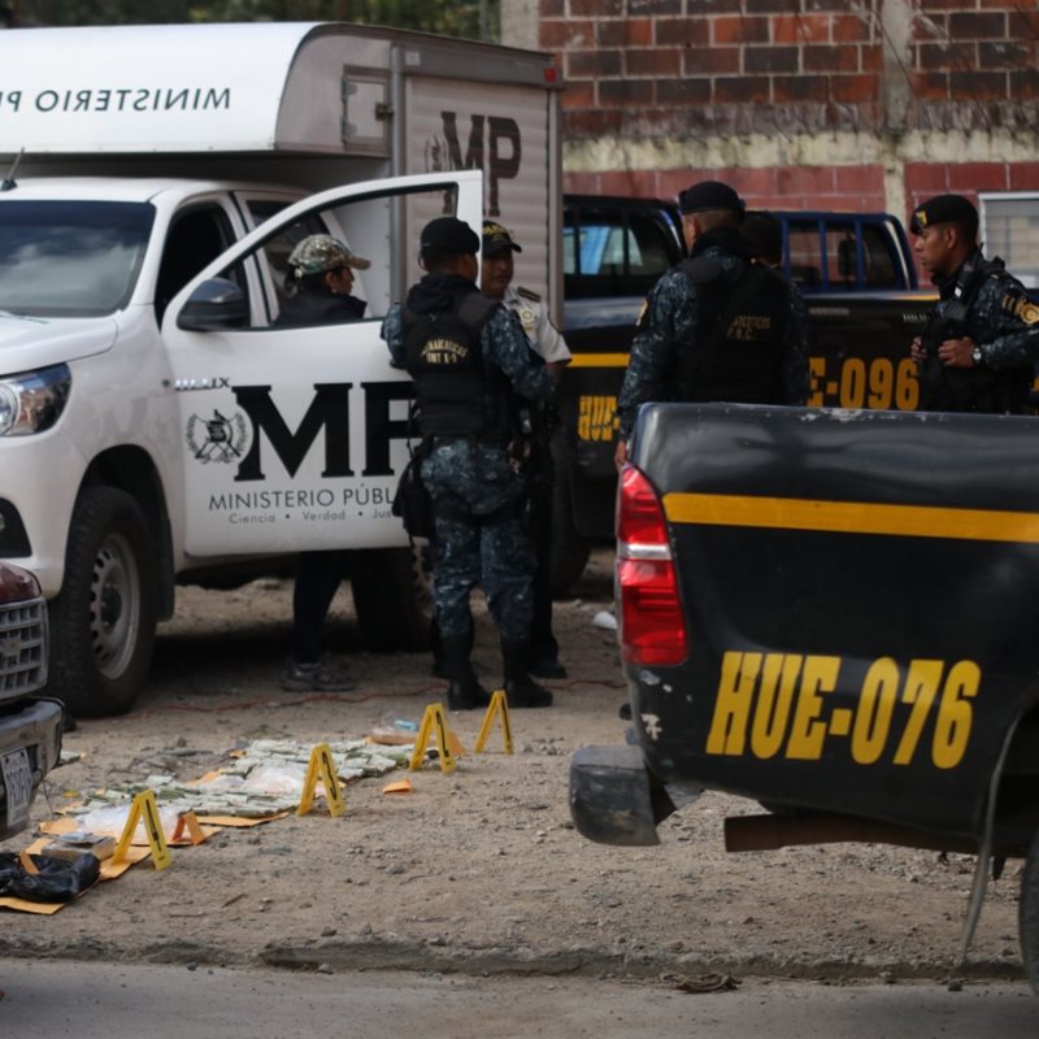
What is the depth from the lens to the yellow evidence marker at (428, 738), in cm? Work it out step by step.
Edges: (441, 704), (441, 771)
True size across the line of sight ≈ 22.5 cm
Apparent size = 771 - 704 = 67 px
Focal length ≈ 5030 px
Distance from the camera = focal length · true size / apparent size = 5030 · 22.5 / 67 = 1689.2 cm
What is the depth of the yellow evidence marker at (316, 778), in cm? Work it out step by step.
Edges: (328, 744), (328, 814)
True size across the line of sight ≈ 21.7 cm
Apparent size = 814 - 744 = 70 px
Distance from the camera = focal length · true size / apparent size = 5030 · 21.7 / 70 = 1559.3 cm
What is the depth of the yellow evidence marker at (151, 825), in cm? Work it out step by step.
Edges: (153, 791), (153, 866)
True size across the line of sight ≈ 21.3 cm
Apparent size = 866 - 791 = 75 px
Distance from the camera = focal length · true size / apparent size = 5030 · 21.3 / 75 = 1428.5 cm
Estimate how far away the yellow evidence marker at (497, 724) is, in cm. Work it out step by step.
Edges: (502, 689), (502, 752)
True size across the line of sight ≈ 21.9 cm
Apparent size = 752 - 689 = 63 px
Distance from the camera = focal length · true size / apparent size = 5030 · 21.9 / 63 = 1748.5 cm
